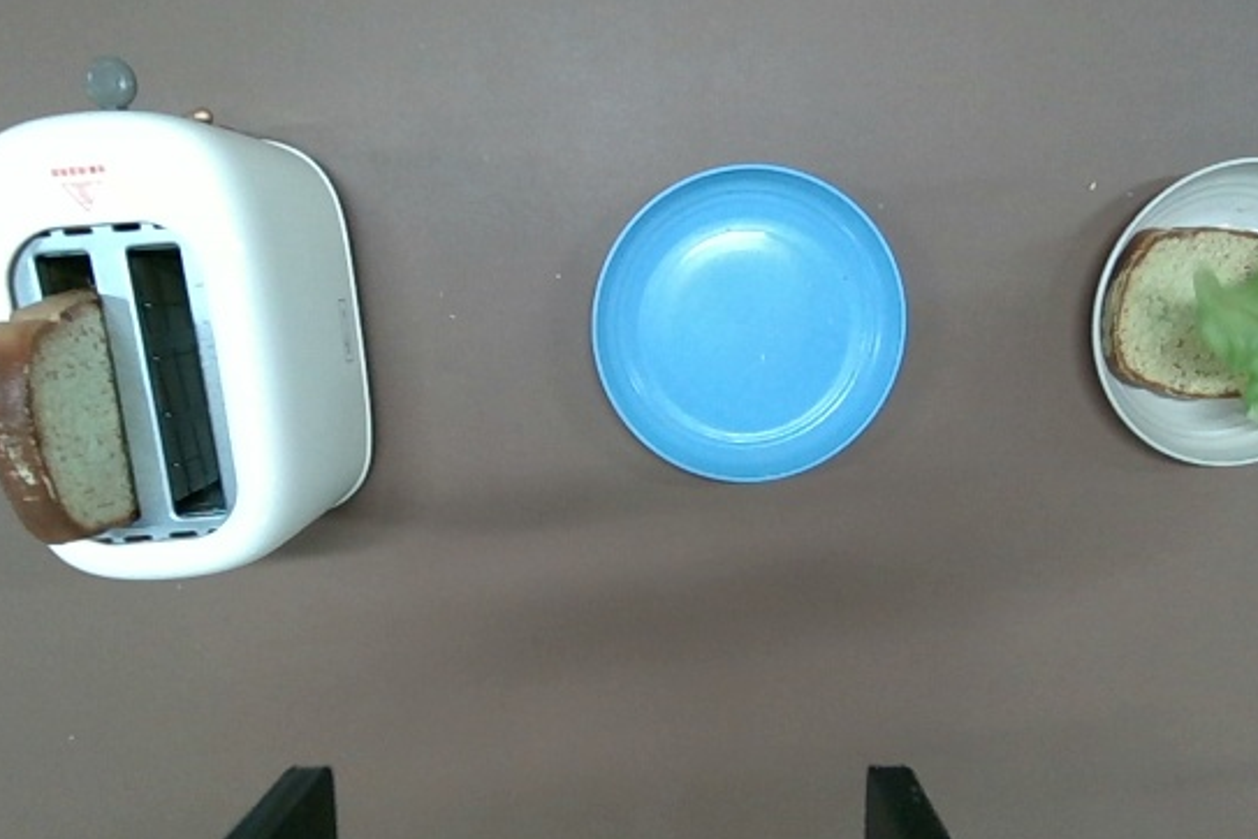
Prompt: Which way should the toaster be pushed to move it toward the middle of the photo, left or right?
Response: Right

Prompt: To spot the toaster near the beginning of an edge-to-edge sweep of the photo, should the sweep begin at the left or right edge?
Response: Left

